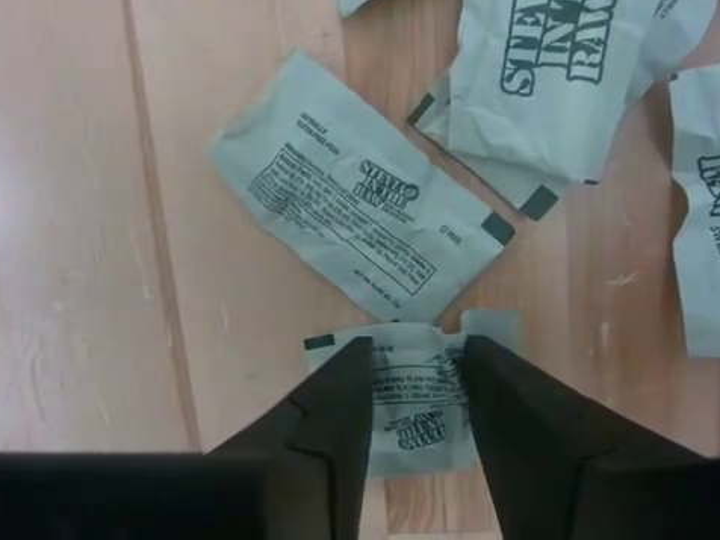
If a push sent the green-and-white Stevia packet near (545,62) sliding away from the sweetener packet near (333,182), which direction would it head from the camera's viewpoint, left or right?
Right
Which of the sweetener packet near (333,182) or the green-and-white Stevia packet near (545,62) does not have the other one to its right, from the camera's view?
The green-and-white Stevia packet
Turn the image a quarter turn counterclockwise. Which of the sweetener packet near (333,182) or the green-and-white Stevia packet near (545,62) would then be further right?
The sweetener packet
